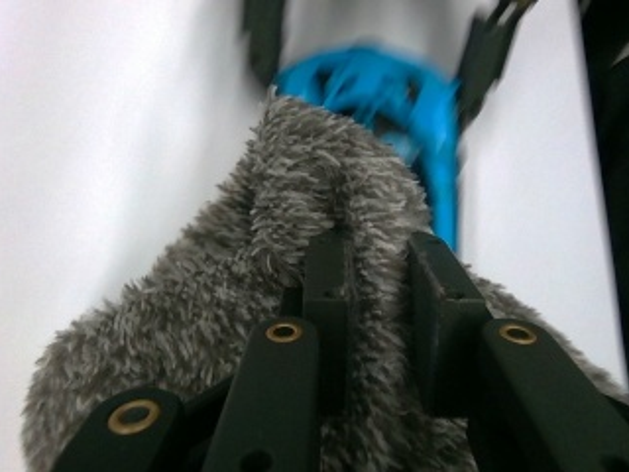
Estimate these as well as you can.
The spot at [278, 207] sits 4.0 inches from the camera.
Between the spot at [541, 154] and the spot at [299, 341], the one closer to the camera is the spot at [299, 341].
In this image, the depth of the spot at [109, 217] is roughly 6.4 inches.
